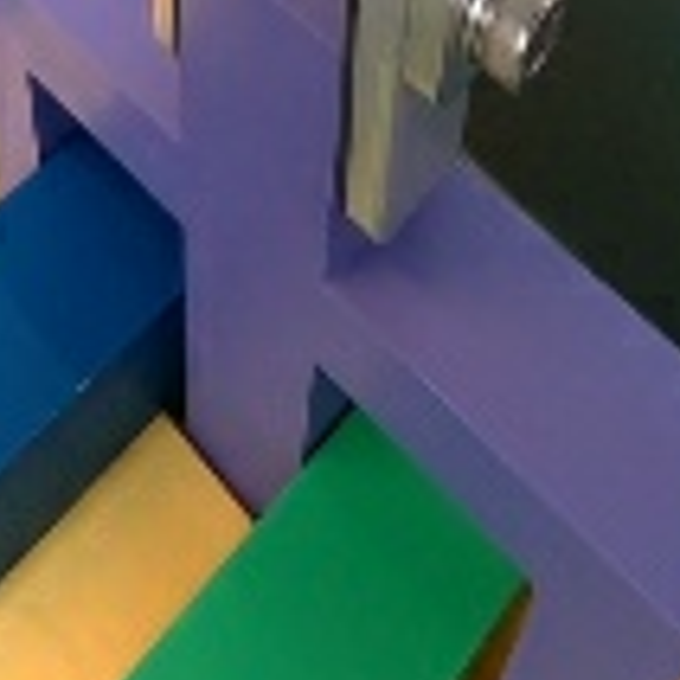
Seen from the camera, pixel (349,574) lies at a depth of 16.9 centimeters.
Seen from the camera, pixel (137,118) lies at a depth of 16.9 centimeters.
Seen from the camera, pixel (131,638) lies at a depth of 18.6 centimeters.
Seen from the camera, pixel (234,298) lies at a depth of 17.4 centimeters.
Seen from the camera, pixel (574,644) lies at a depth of 15.1 centimeters.
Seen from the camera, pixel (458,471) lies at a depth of 15.2 centimeters.
